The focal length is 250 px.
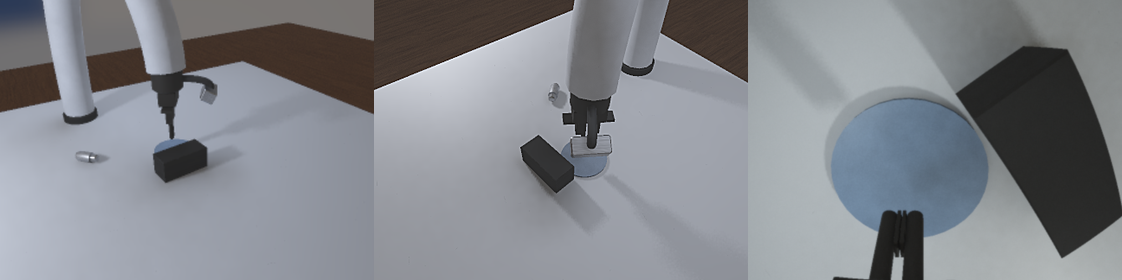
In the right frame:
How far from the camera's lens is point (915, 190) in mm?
143

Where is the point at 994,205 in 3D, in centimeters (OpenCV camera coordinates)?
(3.9, 4.2, 15.5)

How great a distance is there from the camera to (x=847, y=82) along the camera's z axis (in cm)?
12.2

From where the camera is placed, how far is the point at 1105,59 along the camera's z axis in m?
0.123

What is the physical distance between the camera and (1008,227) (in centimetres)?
16.2

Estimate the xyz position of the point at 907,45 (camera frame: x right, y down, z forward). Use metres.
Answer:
(-0.013, -0.047, 0.118)

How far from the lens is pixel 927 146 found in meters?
0.133

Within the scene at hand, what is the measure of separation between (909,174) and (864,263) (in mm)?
90

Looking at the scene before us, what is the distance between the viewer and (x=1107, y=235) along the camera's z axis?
0.175m

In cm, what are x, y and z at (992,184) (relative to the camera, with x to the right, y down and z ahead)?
(3.5, 2.7, 14.8)

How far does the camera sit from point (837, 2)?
0.107 m

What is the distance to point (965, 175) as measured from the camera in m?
0.141

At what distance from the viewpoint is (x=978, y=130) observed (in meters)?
0.136
